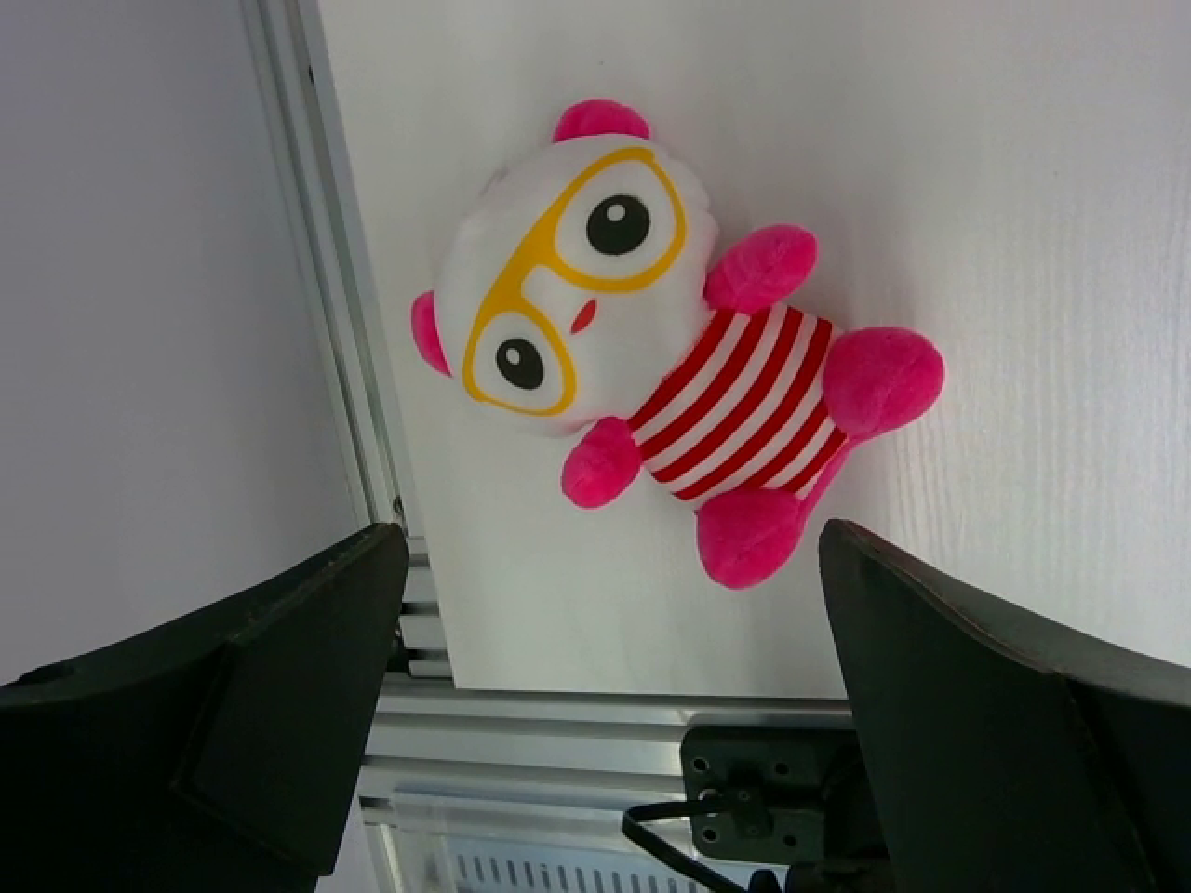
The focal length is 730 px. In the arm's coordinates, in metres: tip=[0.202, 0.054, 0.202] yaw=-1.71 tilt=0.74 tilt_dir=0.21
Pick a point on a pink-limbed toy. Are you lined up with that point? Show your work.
Pink-limbed toy: at (726, 400)
Going straight down, the gripper lands at: (716, 440)
Error right in the image ≈ 0.004 m
Error up in the image ≈ 0.015 m
Image right, in the arm's axes = (cos(yaw), sin(yaw)) = (cos(-1.71), sin(-1.71)) = (-0.139, -0.990)
Image up, in the arm's axes = (-sin(yaw), cos(yaw)) = (0.990, -0.139)
Move = error right * image right + error up * image up = 0.004 * (-0.139, -0.990) + 0.015 * (0.990, -0.139) = (0.014, -0.006) m
New position = tip + move = (0.202, 0.054) + (0.014, -0.006) = (0.216, 0.048) m
Length of the move = sqrt(0.014^2 + (-0.006)^2) = 0.015 m
Lined up (within 0.02 m)? 0.015 < 0.02, so yes
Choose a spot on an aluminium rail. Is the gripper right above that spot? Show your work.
Aluminium rail: at (559, 717)
Going straight down, the gripper lands at: (716, 440)
Error right in the image ≈ -0.095 m
Error up in the image ≈ -0.169 m
Image right, in the arm's axes = (cos(yaw), sin(yaw)) = (cos(-1.71), sin(-1.71)) = (-0.139, -0.990)
Image up, in the arm's axes = (-sin(yaw), cos(yaw)) = (0.990, -0.139)
Move = error right * image right + error up * image up = -0.095 * (-0.139, -0.990) + (-0.169) * (0.990, -0.139) = (-0.154, 0.118) m
New position = tip + move = (0.202, 0.054) + (-0.154, 0.118) = (0.048, 0.172) m
Length of the move = sqrt((-0.154)^2 + 0.118^2) = 0.194 m
Lined up (within 0.02 m)? 0.194 >= 0.02, so no
